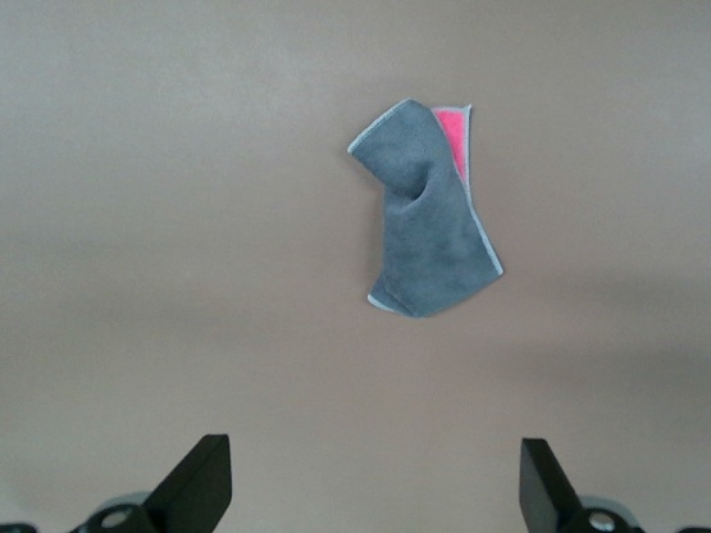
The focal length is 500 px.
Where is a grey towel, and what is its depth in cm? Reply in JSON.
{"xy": [440, 259], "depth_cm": 51.4}
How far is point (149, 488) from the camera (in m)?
0.618
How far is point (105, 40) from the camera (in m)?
0.504
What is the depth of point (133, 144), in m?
0.525
